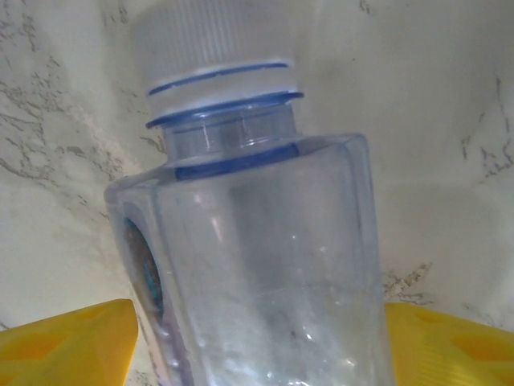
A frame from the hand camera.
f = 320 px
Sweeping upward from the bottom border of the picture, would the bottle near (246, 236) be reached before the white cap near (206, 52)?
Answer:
yes
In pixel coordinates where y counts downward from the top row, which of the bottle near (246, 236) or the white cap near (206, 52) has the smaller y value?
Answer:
the white cap
